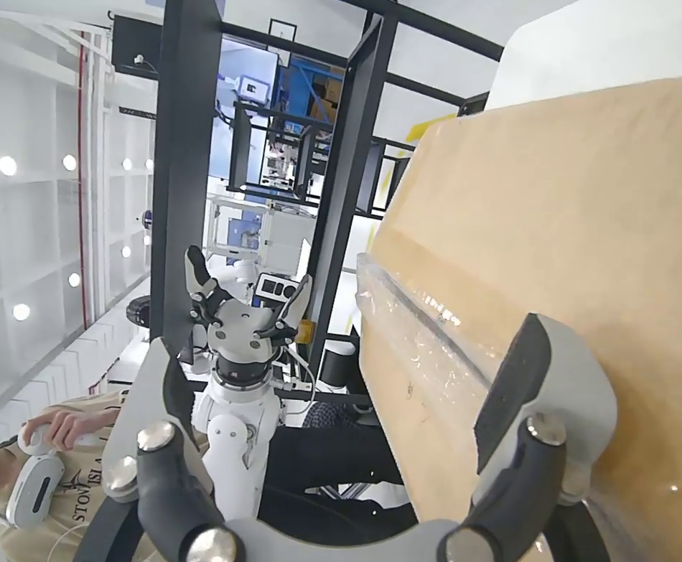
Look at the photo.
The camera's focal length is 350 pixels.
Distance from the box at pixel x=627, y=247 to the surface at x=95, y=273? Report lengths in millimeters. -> ~6536 mm
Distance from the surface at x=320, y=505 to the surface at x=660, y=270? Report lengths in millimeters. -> ~836 mm
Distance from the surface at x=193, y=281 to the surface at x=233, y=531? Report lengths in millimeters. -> ~327 mm
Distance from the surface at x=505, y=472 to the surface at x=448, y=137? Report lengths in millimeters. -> ~219 mm
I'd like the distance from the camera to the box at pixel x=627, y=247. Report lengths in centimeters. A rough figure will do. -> ~11 cm
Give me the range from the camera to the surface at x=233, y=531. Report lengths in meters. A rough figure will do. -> ~0.06 m
